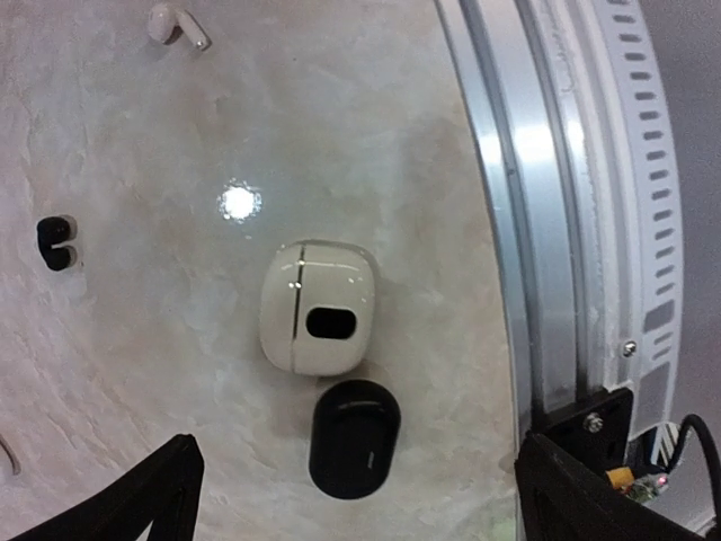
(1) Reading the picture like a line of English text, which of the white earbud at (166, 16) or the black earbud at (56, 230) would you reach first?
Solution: the black earbud
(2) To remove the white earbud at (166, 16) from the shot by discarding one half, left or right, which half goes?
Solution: left
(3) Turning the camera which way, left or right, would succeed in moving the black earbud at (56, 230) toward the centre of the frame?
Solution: left
